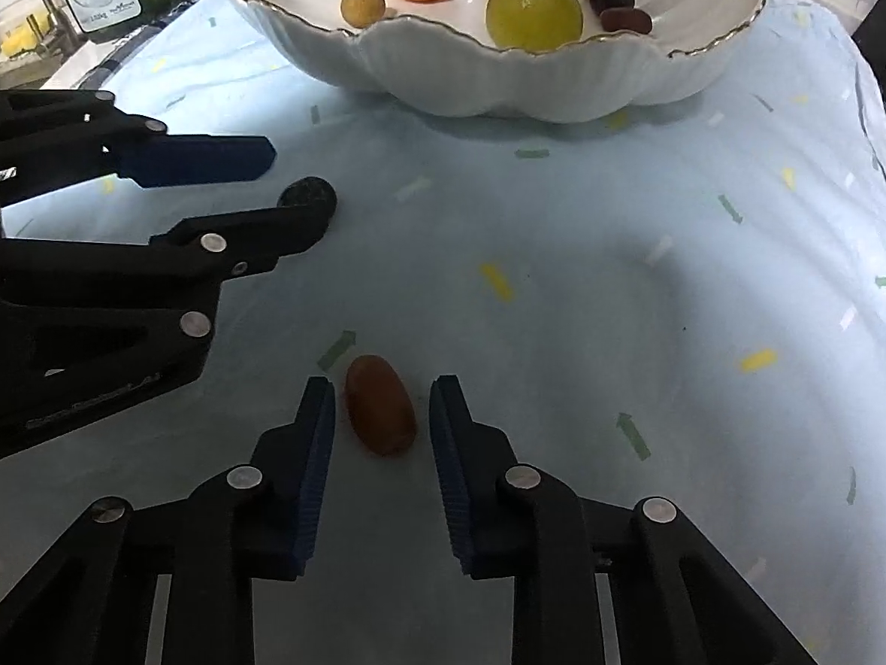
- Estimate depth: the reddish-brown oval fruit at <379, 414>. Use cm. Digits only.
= 12.0
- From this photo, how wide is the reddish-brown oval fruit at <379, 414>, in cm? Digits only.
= 1.8
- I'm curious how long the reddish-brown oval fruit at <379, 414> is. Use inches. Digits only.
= 1.2
